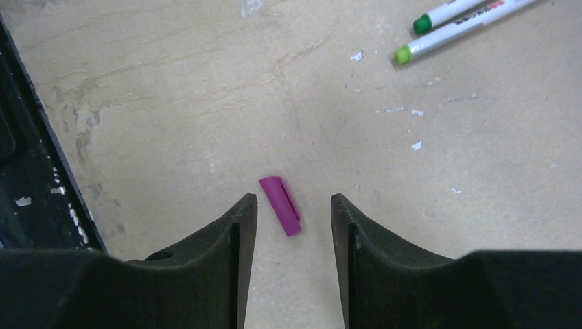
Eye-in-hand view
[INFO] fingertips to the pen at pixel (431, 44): 130 millimeters
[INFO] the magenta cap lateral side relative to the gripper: Left
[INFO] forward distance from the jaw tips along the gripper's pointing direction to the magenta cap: 31 millimeters
